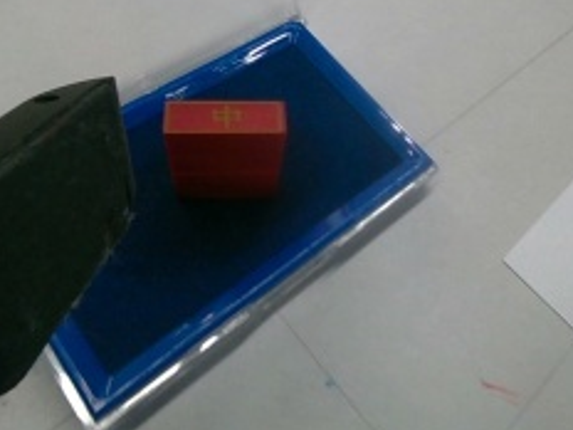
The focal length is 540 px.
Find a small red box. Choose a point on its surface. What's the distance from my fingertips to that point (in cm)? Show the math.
Where the fingertips would meet: at (382, 125), depth ≈ 10.8 cm
Small red box: at (223, 147), depth ≈ 14.9 cm
Forward = object depth − fingertip depth = 14.9 − 10.8 = 4.1 cm
Right of the fingertips ≈ -4.2 cm
Down from the fingertips ≈ 0.4 cm
Distance = √(forward² + right² + down²) = √(4.1² + (-4.2)² + 0.4²) = 5.9 cm
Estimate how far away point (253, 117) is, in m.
0.146
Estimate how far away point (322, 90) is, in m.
0.209
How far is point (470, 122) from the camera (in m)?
0.233
